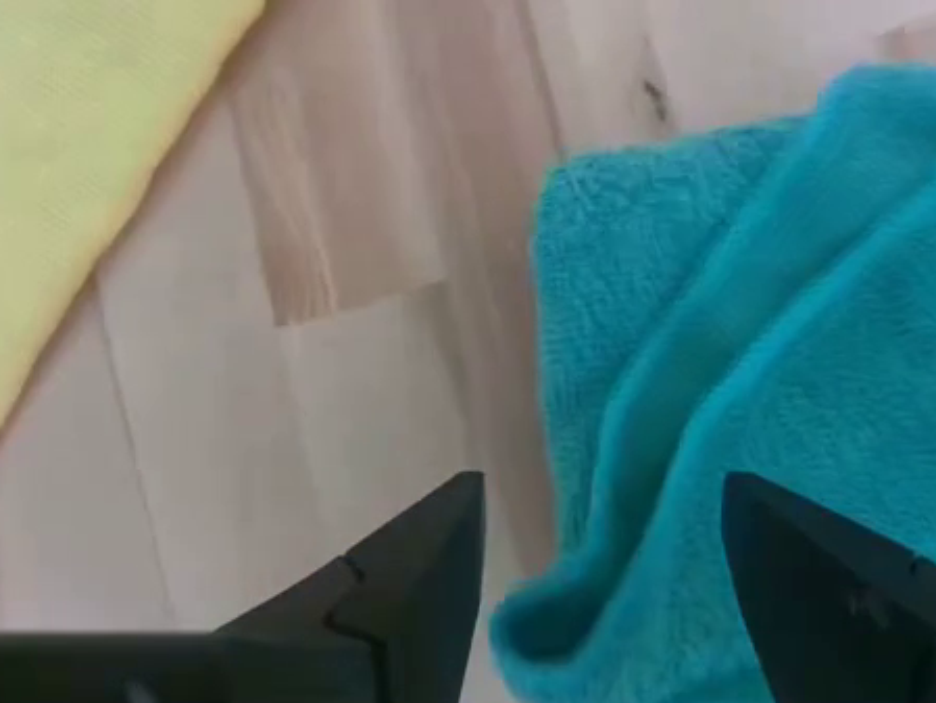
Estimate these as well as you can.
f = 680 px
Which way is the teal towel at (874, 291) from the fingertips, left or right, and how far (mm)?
My estimate is 53 mm to the right.
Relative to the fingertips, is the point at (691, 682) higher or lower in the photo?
In the photo, the point at (691, 682) appears lower than the fingertips.
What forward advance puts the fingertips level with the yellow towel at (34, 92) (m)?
Roughly 0.088 m ahead of the tips.
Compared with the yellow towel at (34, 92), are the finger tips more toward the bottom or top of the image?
The finger tips are closer to the bottom edge than the yellow towel at (34, 92).
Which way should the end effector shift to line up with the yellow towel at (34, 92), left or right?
From what I can see, left.
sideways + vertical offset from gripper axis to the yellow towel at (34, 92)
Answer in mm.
Move 139 mm to the left and 64 mm up.
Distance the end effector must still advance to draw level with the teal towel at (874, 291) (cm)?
Something like 3.1 cm.
